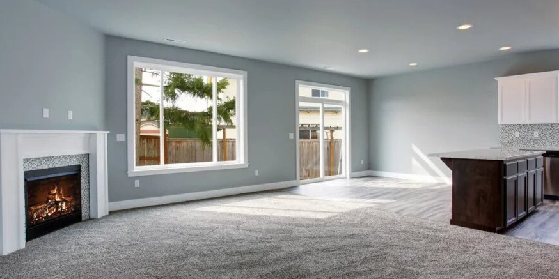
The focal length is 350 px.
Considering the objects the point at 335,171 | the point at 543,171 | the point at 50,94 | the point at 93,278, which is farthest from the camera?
the point at 335,171

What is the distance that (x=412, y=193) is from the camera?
6589 mm

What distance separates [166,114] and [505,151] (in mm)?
5305

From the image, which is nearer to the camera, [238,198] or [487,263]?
[487,263]

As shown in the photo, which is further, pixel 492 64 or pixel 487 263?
pixel 492 64

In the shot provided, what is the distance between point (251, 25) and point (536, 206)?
484cm

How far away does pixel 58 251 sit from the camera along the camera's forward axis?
11.2 feet

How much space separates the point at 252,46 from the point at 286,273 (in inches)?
159

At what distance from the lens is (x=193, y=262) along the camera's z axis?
3.10 m

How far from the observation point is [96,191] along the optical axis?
15.4ft

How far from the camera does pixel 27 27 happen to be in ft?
12.4

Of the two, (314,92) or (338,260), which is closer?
(338,260)

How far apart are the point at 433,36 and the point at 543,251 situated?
132 inches

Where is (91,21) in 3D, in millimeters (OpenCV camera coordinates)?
(-2472, -1560, 4540)

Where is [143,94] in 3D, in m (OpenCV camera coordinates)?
(-2.24, -0.75, 5.70)

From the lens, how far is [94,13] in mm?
4252

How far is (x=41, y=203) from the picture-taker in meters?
4.01

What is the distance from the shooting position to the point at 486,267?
3.00m

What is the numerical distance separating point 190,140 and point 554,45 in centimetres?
653

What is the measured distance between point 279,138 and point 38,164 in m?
4.38

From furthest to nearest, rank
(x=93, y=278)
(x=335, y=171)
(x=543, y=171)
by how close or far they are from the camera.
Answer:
1. (x=335, y=171)
2. (x=543, y=171)
3. (x=93, y=278)

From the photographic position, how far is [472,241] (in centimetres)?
372

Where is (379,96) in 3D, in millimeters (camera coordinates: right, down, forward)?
(2680, -1169, 9297)
